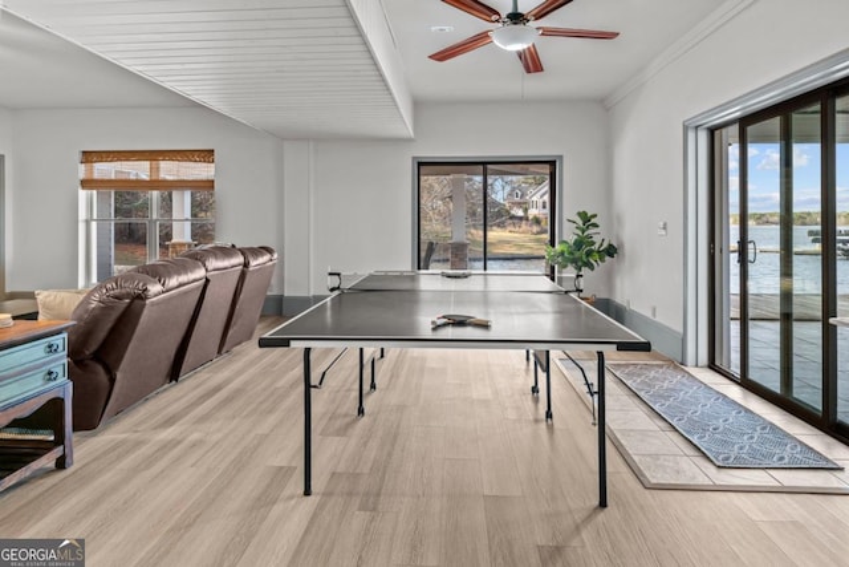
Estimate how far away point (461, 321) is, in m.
2.201
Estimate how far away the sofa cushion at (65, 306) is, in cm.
300.8
